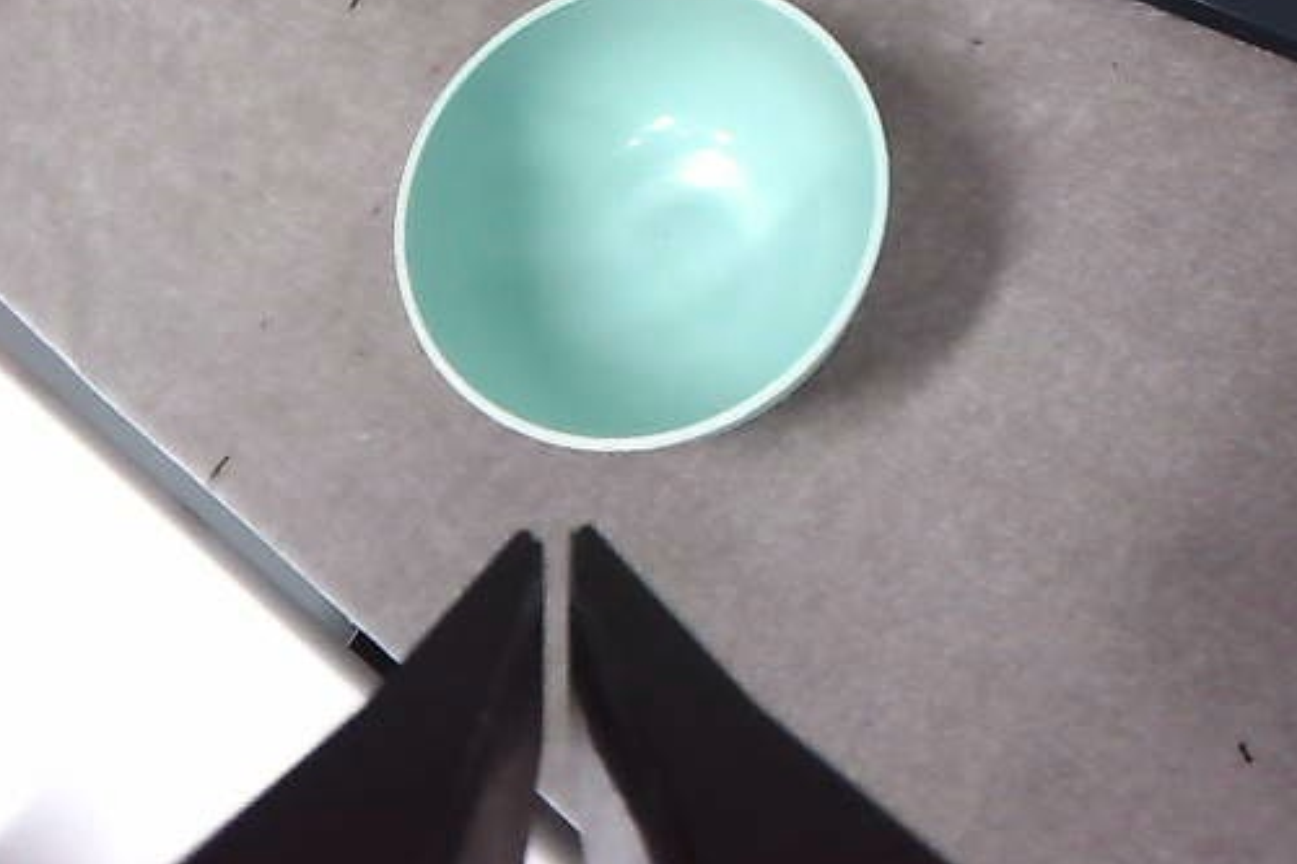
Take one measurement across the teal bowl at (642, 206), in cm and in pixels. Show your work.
True size ~ 12.2 cm
Edges: (398, 212), (885, 212)
Size in pixels = 885 - 398 = 487 px
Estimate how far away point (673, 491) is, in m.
0.308
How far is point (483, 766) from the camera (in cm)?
8.1
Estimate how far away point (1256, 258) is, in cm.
27.5
